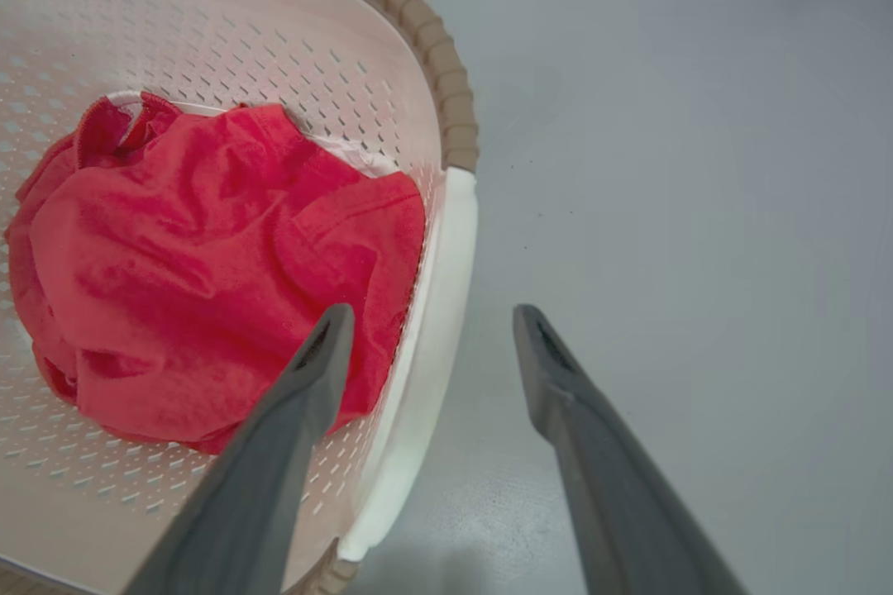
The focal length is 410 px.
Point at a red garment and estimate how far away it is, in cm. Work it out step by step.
Pixel: (197, 230)
Opposite edges: (177, 441), (238, 109)
Apparent size = sqrt((238 - 177)**2 + (441 - 109)**2) = 338 px
Real size ~ 19.8 cm
Distance = focal length * real size / apparent size = 410 * 19.8 / 338 = 24.0 cm
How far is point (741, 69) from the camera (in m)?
0.26
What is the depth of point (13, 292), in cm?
24.6
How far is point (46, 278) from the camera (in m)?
0.22
